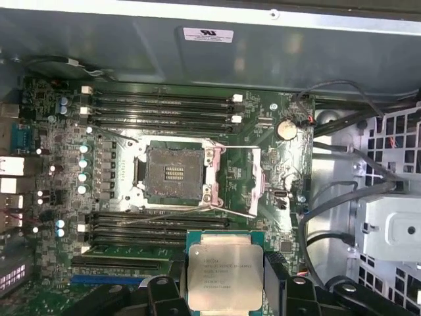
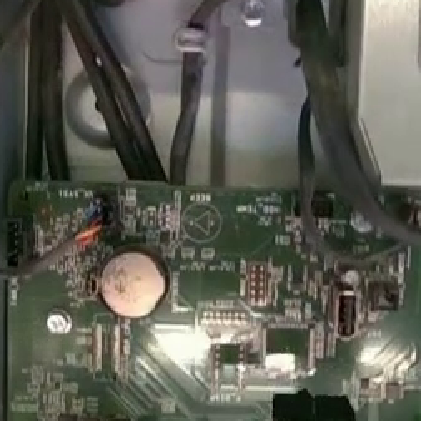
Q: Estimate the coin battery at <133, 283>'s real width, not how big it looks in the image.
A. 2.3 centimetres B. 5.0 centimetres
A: A. 2.3 centimetres
